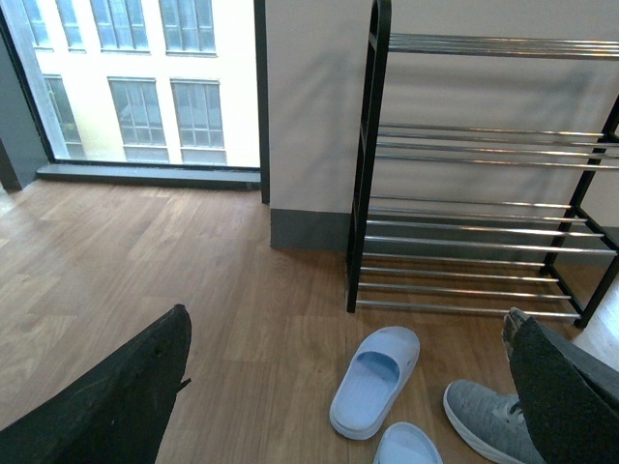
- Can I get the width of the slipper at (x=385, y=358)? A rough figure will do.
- 9 centimeters or so.
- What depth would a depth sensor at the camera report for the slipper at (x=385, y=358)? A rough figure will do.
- 67 centimeters or so.
